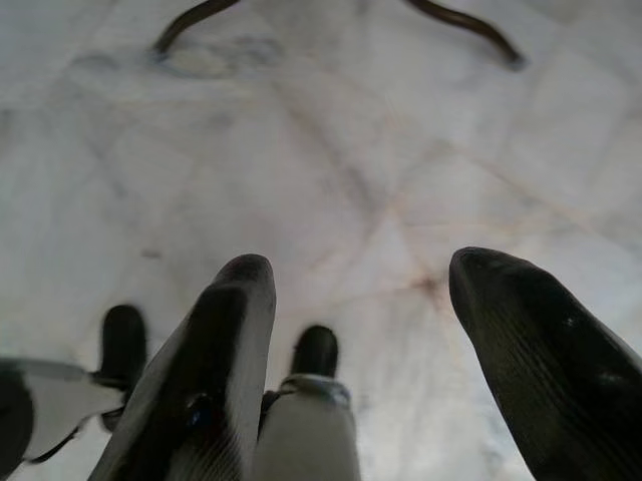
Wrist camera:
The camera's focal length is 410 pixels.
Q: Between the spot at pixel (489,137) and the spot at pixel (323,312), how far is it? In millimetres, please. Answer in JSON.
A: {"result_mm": 404}
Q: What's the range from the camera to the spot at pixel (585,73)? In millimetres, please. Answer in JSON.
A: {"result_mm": 785}
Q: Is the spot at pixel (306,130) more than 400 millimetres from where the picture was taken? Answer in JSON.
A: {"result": true}
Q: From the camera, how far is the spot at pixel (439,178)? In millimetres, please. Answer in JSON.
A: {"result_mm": 670}
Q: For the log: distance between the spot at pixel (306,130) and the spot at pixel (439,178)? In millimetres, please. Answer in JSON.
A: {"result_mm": 241}
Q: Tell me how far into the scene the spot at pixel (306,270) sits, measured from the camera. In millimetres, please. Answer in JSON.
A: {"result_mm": 660}
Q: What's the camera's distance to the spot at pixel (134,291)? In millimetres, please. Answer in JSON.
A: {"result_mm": 671}
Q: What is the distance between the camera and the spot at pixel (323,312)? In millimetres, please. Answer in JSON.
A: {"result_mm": 649}
